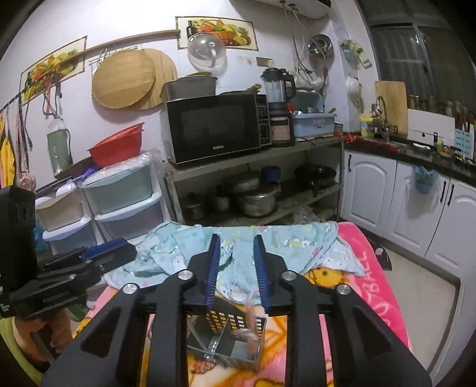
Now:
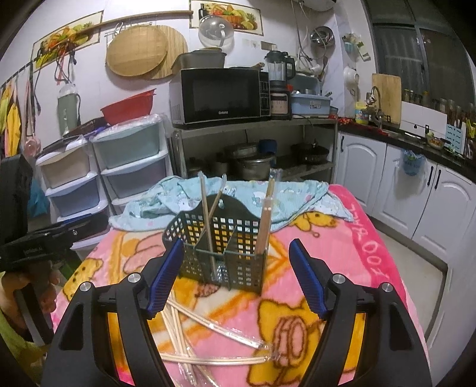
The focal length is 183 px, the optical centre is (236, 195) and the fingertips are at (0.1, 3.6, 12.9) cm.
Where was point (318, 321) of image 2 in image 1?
out of view
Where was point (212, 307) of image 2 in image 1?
[208, 384]
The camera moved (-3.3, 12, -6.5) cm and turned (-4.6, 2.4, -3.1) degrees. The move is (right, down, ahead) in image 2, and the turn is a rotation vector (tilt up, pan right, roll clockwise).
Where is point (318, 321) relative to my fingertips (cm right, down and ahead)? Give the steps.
Match in image 1: out of view, so can't triangulate
Depth ≈ 22.9 cm
Right of the camera ≈ 13.7 cm
Down from the camera ≈ 21.0 cm
Offset = (right, down, depth) - fingertips = (13.7, 21.0, 22.9) - (0.1, 3.6, 12.9) = (13.6, 17.4, 10.0) cm
Between the fingers? no
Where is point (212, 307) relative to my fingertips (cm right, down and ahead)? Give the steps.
Match in image 1: (208, 384)
Lens distortion: too large to triangulate
Depth ≈ 27.7 cm
Right of the camera ≈ -4.1 cm
Down from the camera ≈ 19.8 cm
Offset = (right, down, depth) - fingertips = (-4.1, 19.8, 27.7) - (0.1, 3.6, 12.9) = (-4.2, 16.2, 14.8) cm
Between the fingers? no
